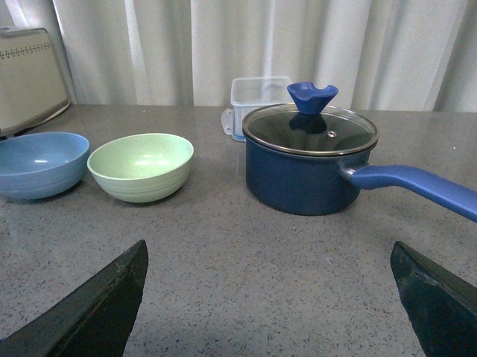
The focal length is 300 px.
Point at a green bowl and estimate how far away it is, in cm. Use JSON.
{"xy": [143, 167], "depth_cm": 43.6}
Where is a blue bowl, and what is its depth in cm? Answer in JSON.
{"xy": [30, 178], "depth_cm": 34.4}
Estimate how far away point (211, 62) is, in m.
0.686
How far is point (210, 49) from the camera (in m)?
0.671
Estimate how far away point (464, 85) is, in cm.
69.5
